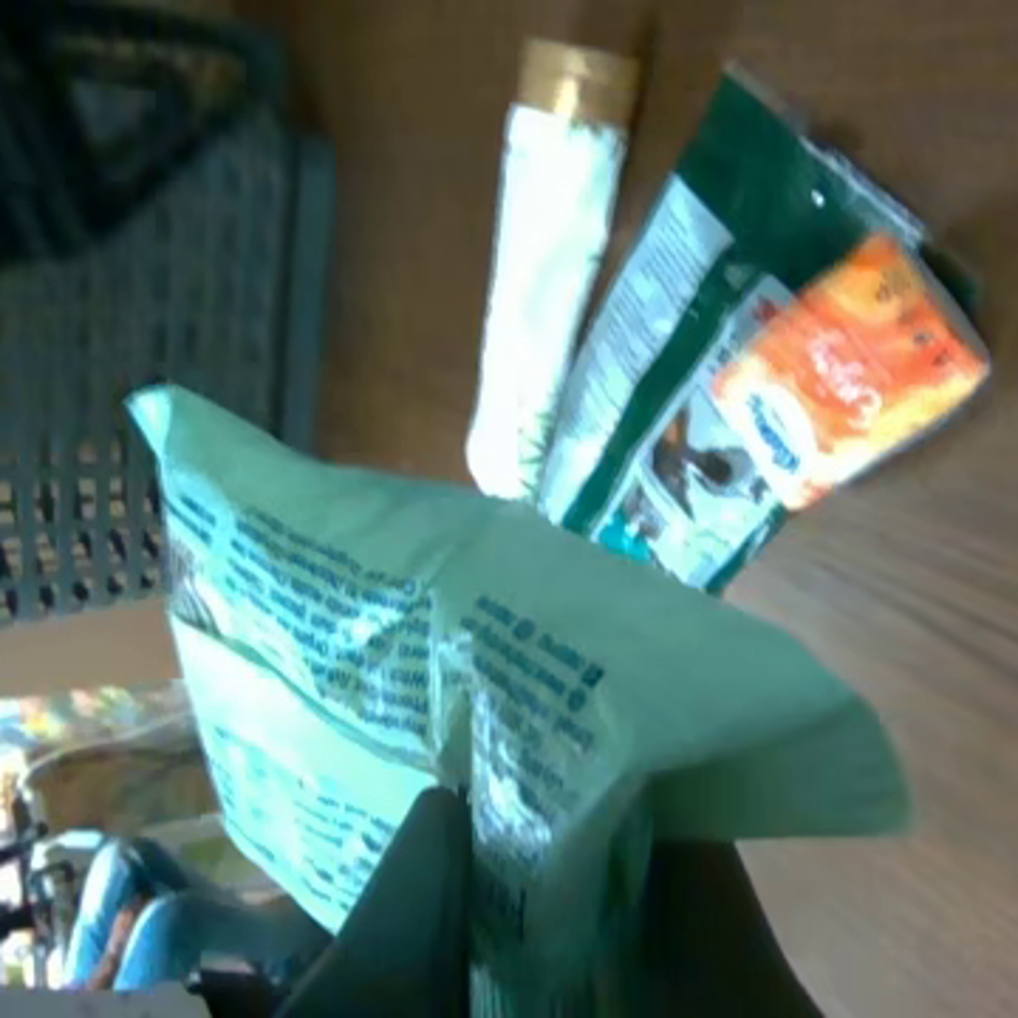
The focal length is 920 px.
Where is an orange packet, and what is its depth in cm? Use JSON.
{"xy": [861, 366], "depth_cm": 27.5}
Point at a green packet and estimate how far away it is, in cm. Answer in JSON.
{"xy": [651, 484], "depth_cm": 37.0}
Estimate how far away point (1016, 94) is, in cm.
26.4
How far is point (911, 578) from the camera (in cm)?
29.9
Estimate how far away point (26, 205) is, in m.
0.262
